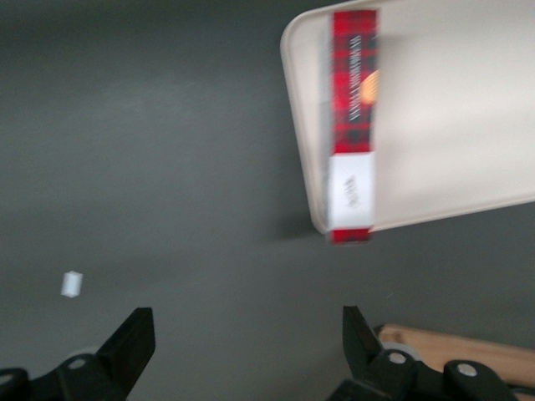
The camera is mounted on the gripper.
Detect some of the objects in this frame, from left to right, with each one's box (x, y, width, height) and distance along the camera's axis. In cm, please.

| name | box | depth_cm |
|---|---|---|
| small white object | [61, 271, 22, 26] | 46.3 |
| white tray | [281, 0, 254, 232] | 39.3 |
| small white object | [328, 152, 46, 79] | 35.1 |
| wooden board | [379, 325, 156, 63] | 46.0 |

